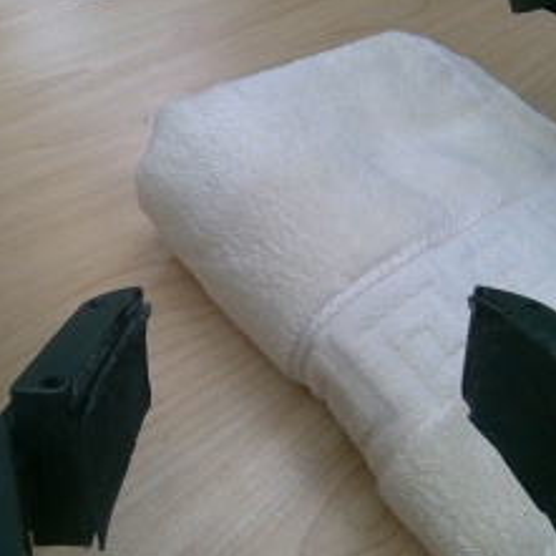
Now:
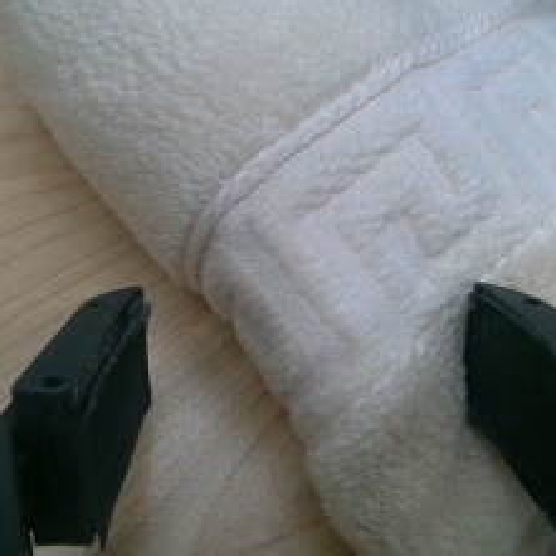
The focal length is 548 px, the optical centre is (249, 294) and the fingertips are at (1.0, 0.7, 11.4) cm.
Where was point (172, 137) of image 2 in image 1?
[283, 290]
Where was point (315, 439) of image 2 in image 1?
[381, 470]
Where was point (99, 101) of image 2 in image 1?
[237, 269]
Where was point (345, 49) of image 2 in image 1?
[385, 237]
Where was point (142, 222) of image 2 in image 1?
[265, 340]
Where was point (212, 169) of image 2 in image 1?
[307, 308]
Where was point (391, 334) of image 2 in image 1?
[423, 402]
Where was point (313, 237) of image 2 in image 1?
[368, 345]
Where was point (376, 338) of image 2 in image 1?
[411, 405]
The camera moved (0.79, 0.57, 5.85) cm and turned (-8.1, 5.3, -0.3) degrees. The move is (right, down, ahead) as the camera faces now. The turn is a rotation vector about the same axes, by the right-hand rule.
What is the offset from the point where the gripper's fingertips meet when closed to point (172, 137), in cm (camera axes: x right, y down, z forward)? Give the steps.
Same point in image 1: (283, 290)
Lens distortion: small
Corrected for the turn = (283, 290) rotated by (8.1, -5.3, 0.3) degrees = (232, 212)
Parallax in y = 212 - 137 = 75 px
Pixels from centre = 212 - 294 = -82 px
Depth = (focal length * move down - pixels from centre * move ahead) / parallax = (548 * 0.57 - (-82) * 5.85) / 75 = (312.36 - (-479.7)) / 75 = 792.06 / 75 = 10.6 cm
Right of the camera = (x - centre x) * depth / focal length = (172 - 249) * 10.6 / 548 = -1.5 cm
Down from the camera = (y - centre y) * depth / focal length = (137 - 294) * 10.6 / 548 = -3.0 cm
From the fingertips = (right, down, depth) - fingertips = (-1.5, -3.0, 10.6) - (1.0, 0.7, 11.4) = (-2.5, -3.7, -0.8) cm
Between the fingers? no
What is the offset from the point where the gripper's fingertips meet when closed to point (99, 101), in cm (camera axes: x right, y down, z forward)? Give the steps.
Same point in image 1: (237, 269)
Lens distortion: small
Corrected for the turn = (237, 269) rotated by (8.1, -5.3, 0.3) degrees = (186, 190)
Parallax in y = 190 - 101 = 89 px
Pixels from centre = 190 - 294 = -104 px
Depth = (focal length * move down - pixels from centre * move ahead) / parallax = (548 * 0.57 - (-104) * 5.85) / 89 = (312.36 - (-608.4)) / 89 = 920.76 / 89 = 10.3 cm
Right of the camera = (x - centre x) * depth / focal length = (99 - 249) * 10.3 / 548 = -2.8 cm
Down from the camera = (y - centre y) * depth / focal length = (101 - 294) * 10.3 / 548 = -3.6 cm
From the fingertips = (right, down, depth) - fingertips = (-2.8, -3.6, 10.3) - (1.0, 0.7, 11.4) = (-3.8, -4.3, -1.1) cm
Between the fingers? no
